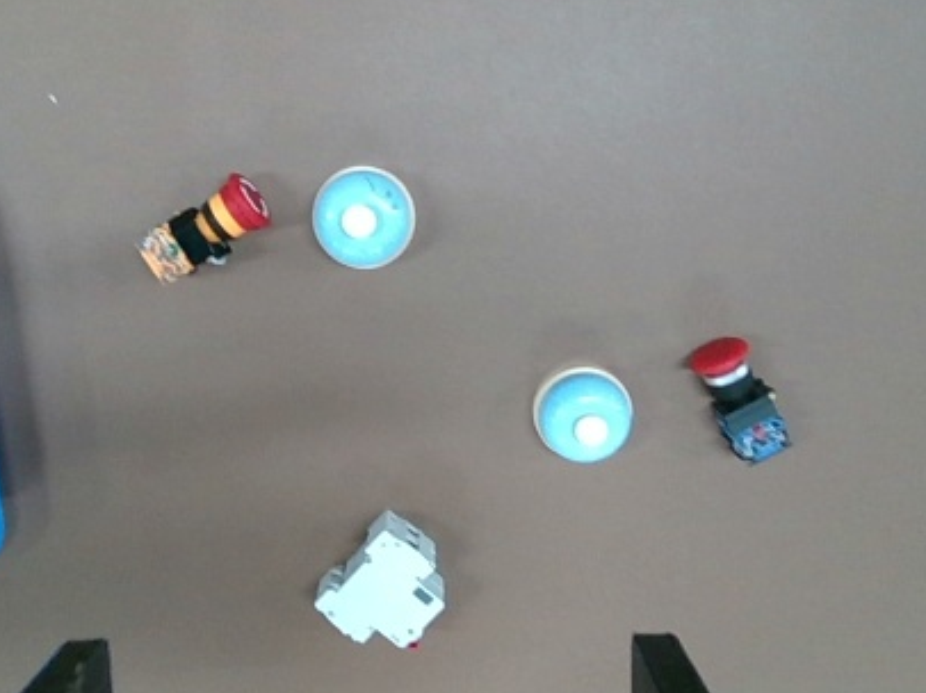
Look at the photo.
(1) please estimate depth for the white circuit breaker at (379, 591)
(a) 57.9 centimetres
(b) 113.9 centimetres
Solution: a
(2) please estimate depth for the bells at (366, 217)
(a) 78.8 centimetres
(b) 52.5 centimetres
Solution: b
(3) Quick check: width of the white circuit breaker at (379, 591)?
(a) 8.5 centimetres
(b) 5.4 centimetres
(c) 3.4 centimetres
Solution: a
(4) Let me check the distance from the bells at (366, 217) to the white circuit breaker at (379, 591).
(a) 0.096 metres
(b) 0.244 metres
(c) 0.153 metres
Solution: b
